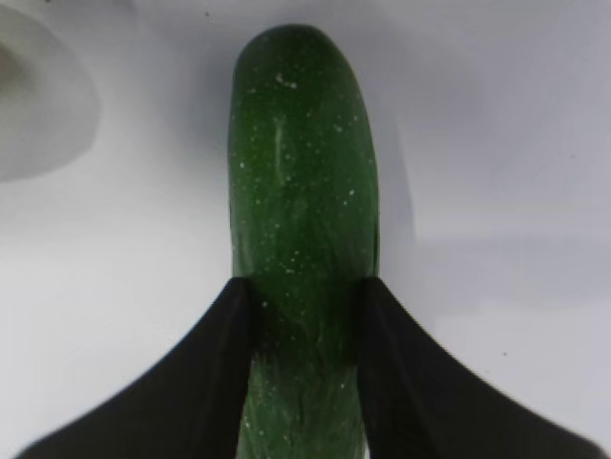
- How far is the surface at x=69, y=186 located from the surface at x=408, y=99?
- Around 10.9 centimeters
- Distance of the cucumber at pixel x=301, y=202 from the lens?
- Around 11.0 centimeters
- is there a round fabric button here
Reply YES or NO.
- NO
